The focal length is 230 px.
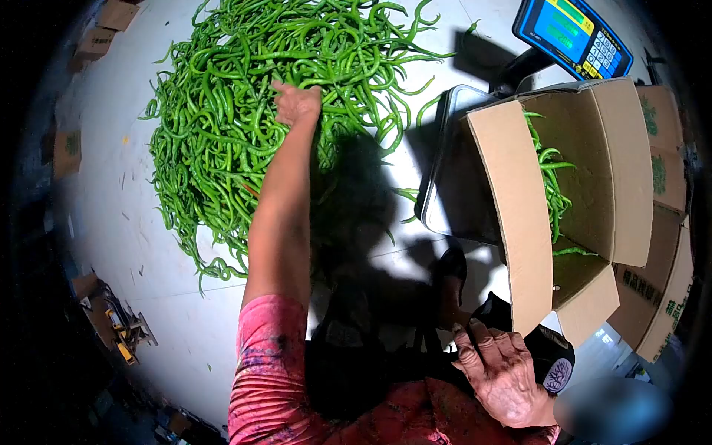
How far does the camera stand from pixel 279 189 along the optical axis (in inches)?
10.05

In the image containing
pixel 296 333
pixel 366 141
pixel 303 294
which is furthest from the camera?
pixel 366 141

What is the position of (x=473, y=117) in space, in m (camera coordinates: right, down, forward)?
(0.106, -0.103, 0.182)

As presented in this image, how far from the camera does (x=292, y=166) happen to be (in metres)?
0.275

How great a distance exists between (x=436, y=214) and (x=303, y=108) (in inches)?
13.60

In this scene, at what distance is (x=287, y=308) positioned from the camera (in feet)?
0.659

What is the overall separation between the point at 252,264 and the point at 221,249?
553mm

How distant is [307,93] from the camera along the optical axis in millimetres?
358

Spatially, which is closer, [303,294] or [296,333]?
[296,333]

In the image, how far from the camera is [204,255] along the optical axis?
25.41 inches

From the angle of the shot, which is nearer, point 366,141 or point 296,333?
point 296,333

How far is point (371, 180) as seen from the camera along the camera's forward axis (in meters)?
0.552

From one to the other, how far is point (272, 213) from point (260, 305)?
10.1cm

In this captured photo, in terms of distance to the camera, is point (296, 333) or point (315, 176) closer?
point (296, 333)

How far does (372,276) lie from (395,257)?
8.4cm

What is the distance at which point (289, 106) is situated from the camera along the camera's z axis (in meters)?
0.366

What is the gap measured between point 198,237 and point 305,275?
0.635 metres

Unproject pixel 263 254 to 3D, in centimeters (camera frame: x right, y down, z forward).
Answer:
(-10.4, 3.1, 22.3)

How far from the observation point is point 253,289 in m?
0.211

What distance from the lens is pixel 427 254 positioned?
1.988 ft

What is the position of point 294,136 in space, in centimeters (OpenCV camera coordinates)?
(-10.1, -13.0, 30.8)

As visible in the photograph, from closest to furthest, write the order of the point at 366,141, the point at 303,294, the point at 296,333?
the point at 296,333 < the point at 303,294 < the point at 366,141

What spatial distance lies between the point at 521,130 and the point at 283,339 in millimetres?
332
